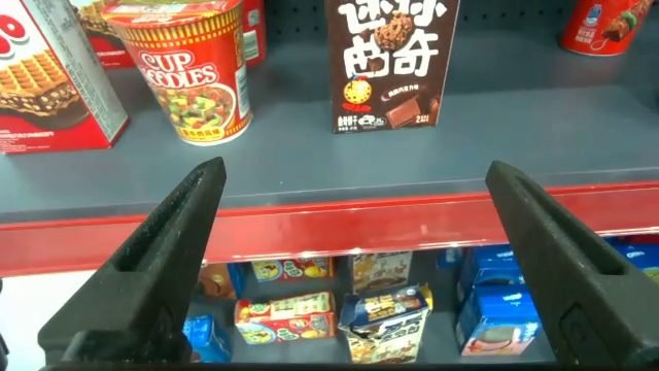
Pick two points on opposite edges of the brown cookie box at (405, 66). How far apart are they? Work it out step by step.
Physical span ≈ 8.8 cm
Edge pixels: (331, 66), (446, 66)
Apparent span = 446 - 331 = 115 px
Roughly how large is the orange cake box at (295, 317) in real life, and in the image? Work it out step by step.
Physical span ≈ 14.7 cm
Edge pixels: (236, 324), (333, 313)
Apparent span = √((333 - 236)² + (324 - 313)²) = 98 px
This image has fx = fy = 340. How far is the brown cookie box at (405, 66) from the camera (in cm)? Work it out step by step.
Depth = focal length × physical span / apparent span = 340 × 8.8 / 115 = 26.0 cm
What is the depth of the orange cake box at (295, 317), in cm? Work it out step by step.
Depth = focal length × physical span / apparent span = 340 × 14.7 / 98 = 51.0 cm
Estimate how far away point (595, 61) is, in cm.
37.7
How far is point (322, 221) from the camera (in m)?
0.239
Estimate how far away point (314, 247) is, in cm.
24.4
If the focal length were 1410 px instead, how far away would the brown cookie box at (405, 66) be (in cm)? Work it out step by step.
Depth = focal length × physical span / apparent span = 1410 × 8.8 / 115 = 107.9 cm
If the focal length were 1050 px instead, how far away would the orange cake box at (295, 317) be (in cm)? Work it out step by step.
Depth = focal length × physical span / apparent span = 1050 × 14.7 / 98 = 157.5 cm
